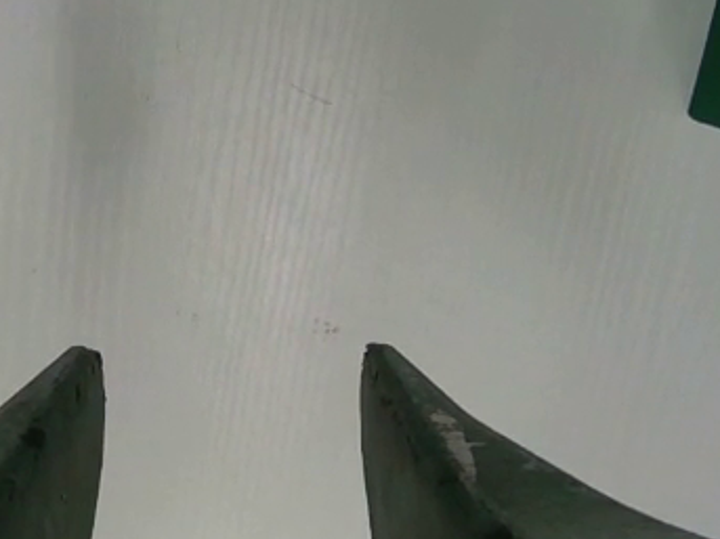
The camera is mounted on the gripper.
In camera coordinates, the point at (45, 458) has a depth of 3.8 inches.
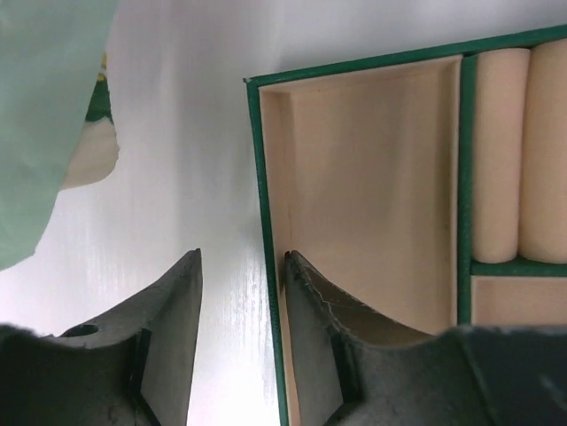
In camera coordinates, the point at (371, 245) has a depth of 5.9 inches.
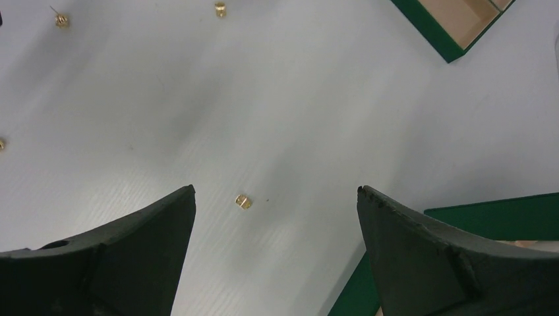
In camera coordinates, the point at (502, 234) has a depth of 7.0 inches.
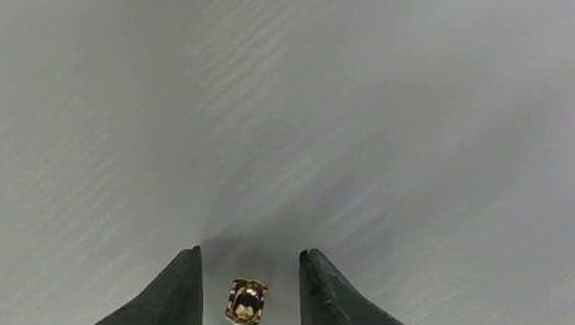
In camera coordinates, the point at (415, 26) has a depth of 5.8 inches.
